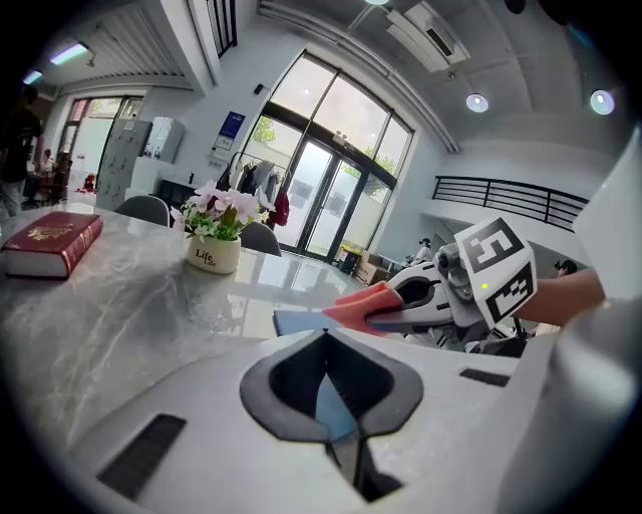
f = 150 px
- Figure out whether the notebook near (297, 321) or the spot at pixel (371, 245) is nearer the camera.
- Should be the notebook near (297, 321).
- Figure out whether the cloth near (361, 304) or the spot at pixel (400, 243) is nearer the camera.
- Should be the cloth near (361, 304).
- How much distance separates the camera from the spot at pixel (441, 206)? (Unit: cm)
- The depth is 342.7 cm.
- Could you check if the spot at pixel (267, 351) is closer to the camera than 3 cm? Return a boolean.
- False
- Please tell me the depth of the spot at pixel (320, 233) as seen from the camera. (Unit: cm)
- I'd estimate 345.0 cm.
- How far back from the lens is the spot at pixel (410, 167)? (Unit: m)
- Depth: 3.311 m.
